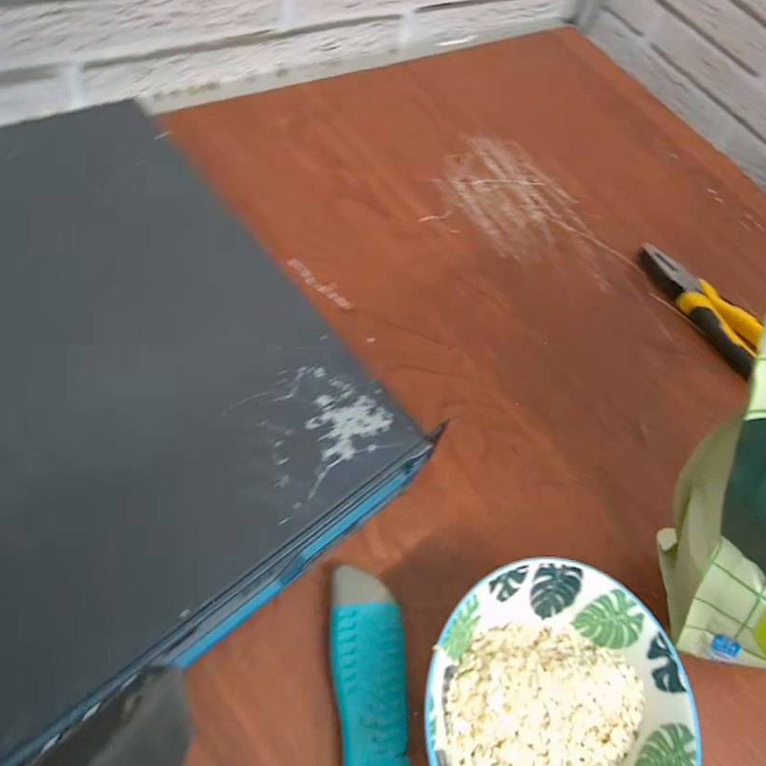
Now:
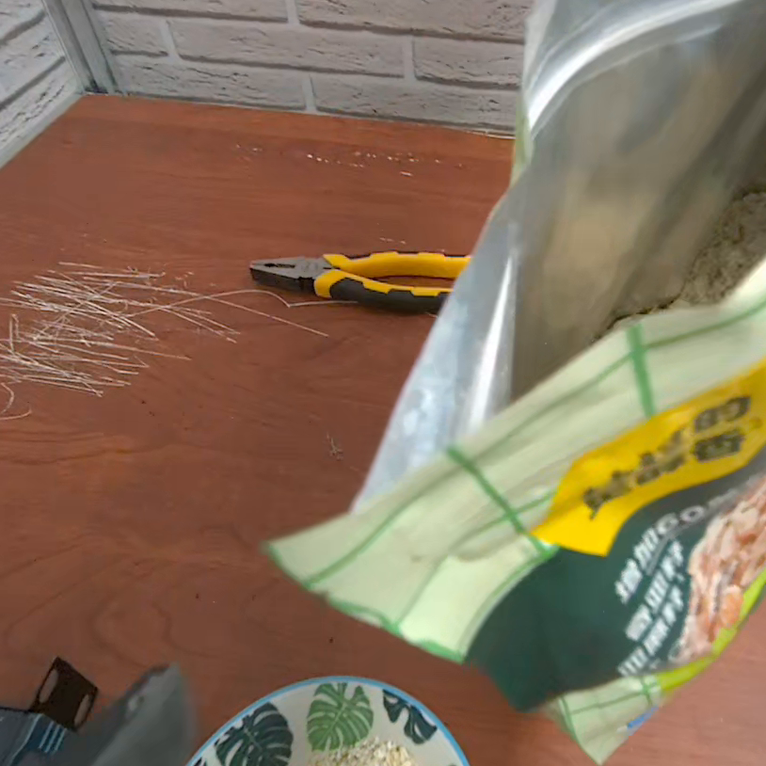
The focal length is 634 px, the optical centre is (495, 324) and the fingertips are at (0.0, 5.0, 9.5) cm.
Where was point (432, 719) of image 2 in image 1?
[684, 682]
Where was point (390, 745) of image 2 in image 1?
[632, 671]
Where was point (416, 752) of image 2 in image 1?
[652, 693]
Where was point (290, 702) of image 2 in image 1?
[591, 581]
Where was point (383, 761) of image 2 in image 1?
[623, 677]
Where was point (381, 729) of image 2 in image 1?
[633, 655]
